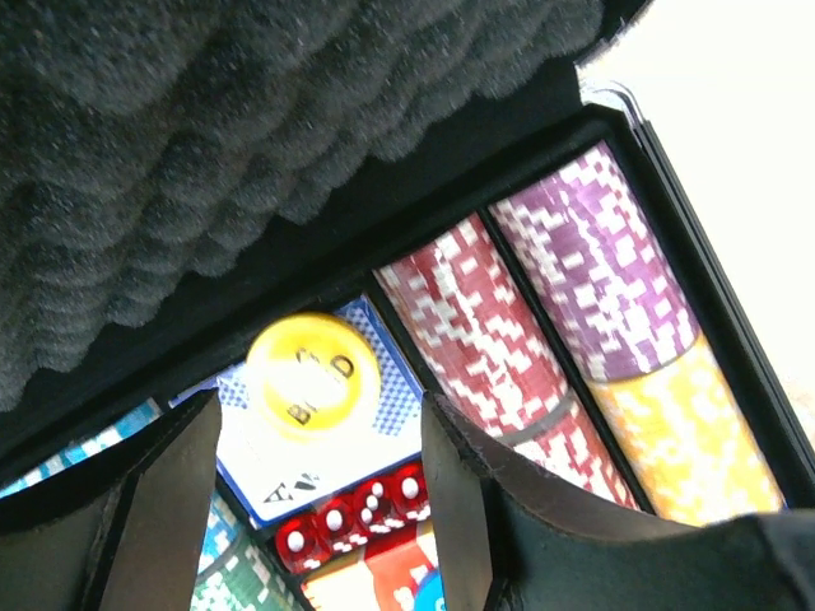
Work out how far left or right the yellow button seen at (316, 374) is from the claw. Roughly is fine. Don't use digits.
Four millimetres to the left

How far ahead, along the approach direction, is the yellow button seen at (316, 374) from the gripper fingers? Roughly is fine. Don't use digits.
Thirty-four millimetres

How far left/right must the TCP travel to sit in line with the card deck seen at (265, 470)? Roughly is fine. Don't use digits.
Twenty-five millimetres to the left

The card deck seen at (265, 470) — how far ahead of the fingertips along the approach axis? Roughly is fine. Don't use digits.
Seventeen millimetres

